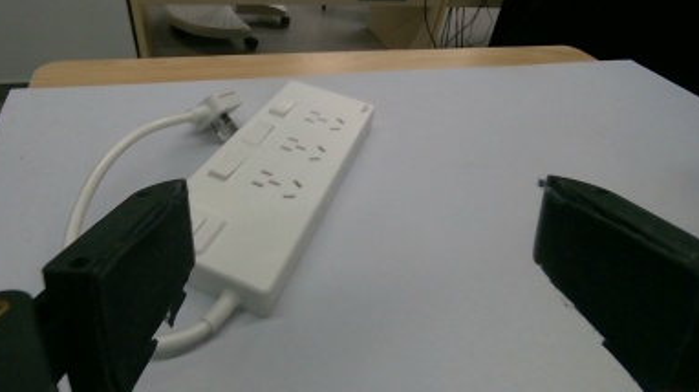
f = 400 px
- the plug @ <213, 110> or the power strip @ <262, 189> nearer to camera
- The power strip.
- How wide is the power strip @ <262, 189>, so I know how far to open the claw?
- Approx. 88 mm.
